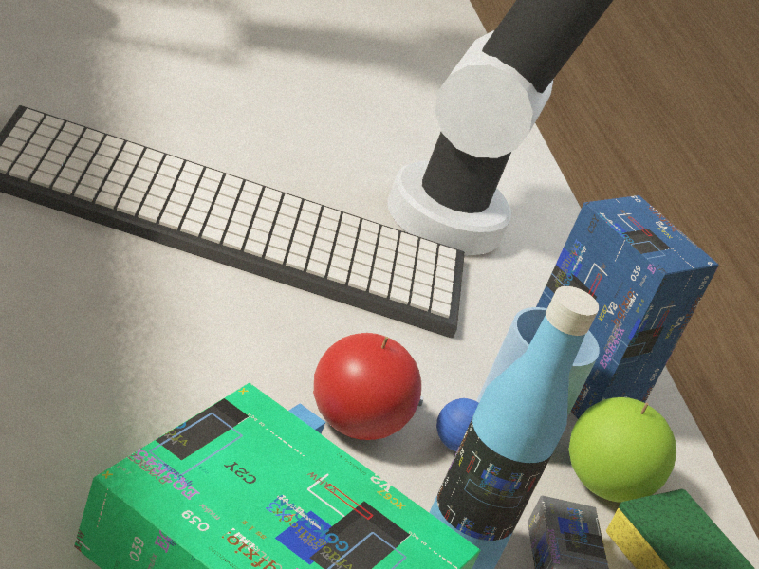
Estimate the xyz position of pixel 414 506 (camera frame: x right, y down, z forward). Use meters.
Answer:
(0.023, 0.150, 1.008)

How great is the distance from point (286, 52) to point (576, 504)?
0.73 metres

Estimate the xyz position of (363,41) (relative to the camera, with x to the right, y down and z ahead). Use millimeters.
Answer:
(-18, -285, 1745)

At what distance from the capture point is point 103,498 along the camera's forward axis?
3.075ft

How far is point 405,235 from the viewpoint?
1.39 metres

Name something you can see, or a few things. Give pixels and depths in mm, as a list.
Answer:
- keyboard (231,220): 1318 mm

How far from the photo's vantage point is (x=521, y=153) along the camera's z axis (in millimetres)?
1637

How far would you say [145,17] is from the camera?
161.8 cm

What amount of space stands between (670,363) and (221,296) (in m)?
1.71

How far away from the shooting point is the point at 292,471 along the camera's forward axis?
998mm

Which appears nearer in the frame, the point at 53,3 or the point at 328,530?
the point at 328,530

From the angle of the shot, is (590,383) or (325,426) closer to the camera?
(325,426)

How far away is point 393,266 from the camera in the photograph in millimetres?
1341

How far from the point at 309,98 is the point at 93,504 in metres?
0.73

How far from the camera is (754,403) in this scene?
9.152ft

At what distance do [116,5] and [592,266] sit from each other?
672 mm

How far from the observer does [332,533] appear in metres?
0.96

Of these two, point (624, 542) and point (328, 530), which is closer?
point (328, 530)
